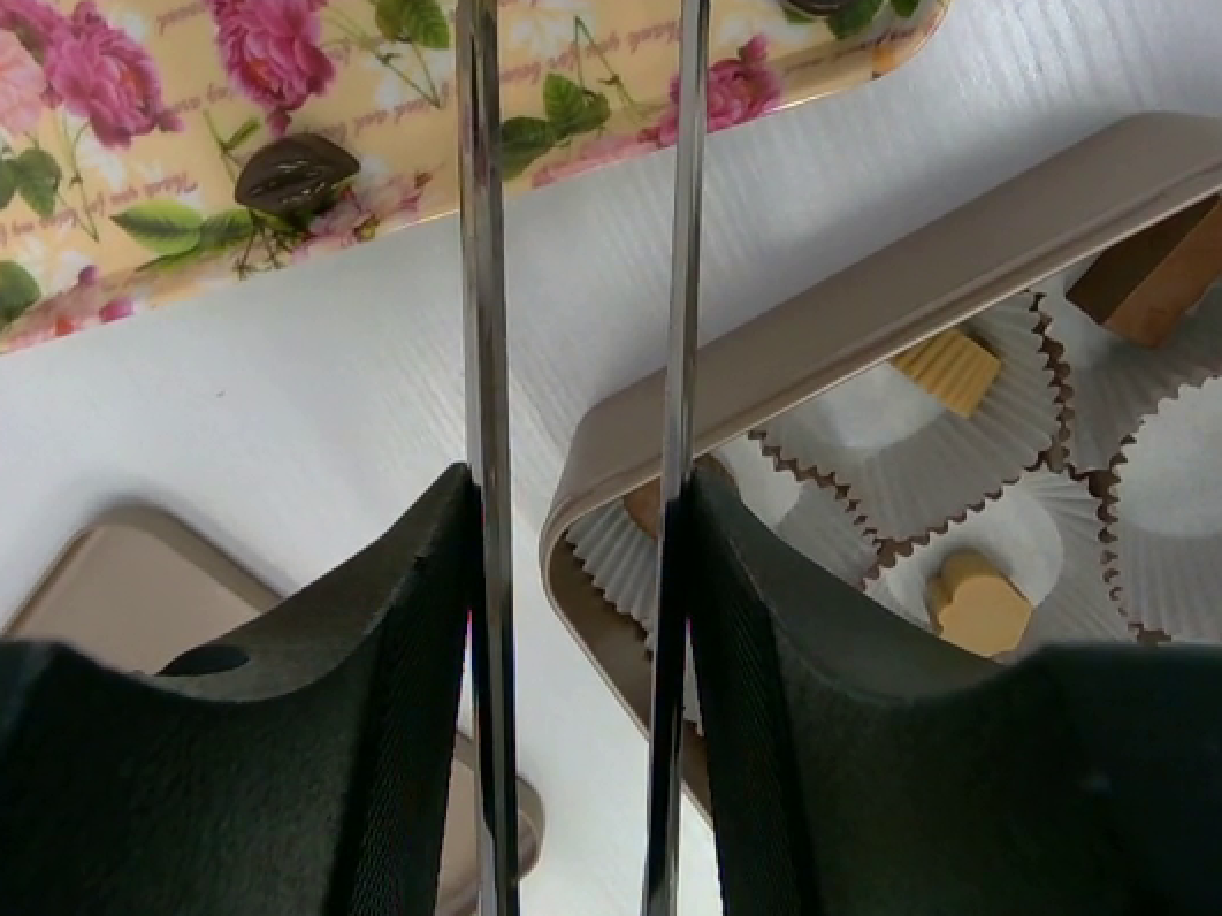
With 12 o'clock as straight ahead, which is closer to the direction of the paper cup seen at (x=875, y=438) for a viewer in front of the camera looking back at it: 9 o'clock or 3 o'clock?
9 o'clock

Which way, left or right, should you tell someone standing in front of the camera and facing it to turn so the paper cup is straight ahead?
left

